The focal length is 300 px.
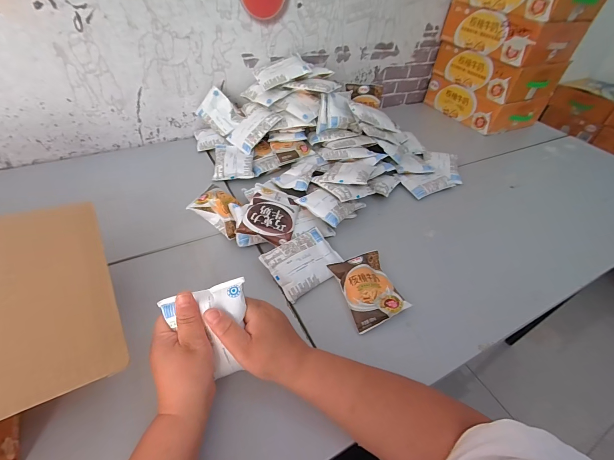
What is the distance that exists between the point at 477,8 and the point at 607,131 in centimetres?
103.1

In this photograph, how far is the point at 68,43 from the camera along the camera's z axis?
2.006ft

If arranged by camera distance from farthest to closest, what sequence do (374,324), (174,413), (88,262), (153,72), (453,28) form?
(453,28) > (153,72) > (374,324) > (88,262) > (174,413)

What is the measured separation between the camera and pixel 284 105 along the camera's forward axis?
76.0cm

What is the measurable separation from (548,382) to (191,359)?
5.228 ft

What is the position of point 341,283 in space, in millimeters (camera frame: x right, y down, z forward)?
(58, 91, 509)

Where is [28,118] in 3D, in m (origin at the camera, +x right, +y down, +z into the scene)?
(-0.605, -0.243, 0.657)

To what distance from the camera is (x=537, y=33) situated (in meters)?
0.81

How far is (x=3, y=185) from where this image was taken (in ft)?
2.66

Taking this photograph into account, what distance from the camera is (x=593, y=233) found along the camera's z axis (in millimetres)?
1004

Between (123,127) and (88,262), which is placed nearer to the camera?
(88,262)

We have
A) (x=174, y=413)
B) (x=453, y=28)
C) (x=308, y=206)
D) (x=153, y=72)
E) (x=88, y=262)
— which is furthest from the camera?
(x=453, y=28)

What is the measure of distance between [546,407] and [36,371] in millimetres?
1676

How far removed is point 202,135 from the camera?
2.703 ft

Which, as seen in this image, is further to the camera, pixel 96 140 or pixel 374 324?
pixel 96 140

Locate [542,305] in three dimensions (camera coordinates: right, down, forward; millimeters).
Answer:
(1001, 320, 1283)

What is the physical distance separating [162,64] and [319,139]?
1.342 ft

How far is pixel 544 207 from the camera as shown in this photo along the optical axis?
1087 mm

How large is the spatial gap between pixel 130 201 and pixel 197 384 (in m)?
0.45

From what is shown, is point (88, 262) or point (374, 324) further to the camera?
point (374, 324)

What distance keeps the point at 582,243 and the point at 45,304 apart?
1440 mm

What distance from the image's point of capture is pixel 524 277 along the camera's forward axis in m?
1.28

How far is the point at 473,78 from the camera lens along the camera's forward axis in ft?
3.24
